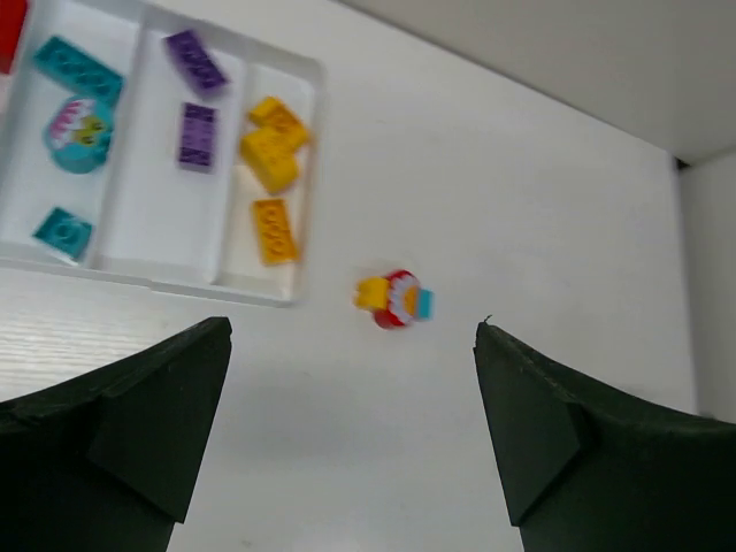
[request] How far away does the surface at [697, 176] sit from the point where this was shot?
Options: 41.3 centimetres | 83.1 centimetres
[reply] 83.1 centimetres
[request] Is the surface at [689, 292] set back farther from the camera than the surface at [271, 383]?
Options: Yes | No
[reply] Yes
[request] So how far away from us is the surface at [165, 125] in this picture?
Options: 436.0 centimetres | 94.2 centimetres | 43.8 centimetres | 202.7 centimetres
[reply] 43.8 centimetres
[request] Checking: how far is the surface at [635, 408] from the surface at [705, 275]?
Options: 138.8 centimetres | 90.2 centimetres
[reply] 90.2 centimetres
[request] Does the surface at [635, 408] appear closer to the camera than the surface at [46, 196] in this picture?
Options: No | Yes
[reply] Yes
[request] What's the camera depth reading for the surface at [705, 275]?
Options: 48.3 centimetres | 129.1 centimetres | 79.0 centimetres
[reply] 79.0 centimetres
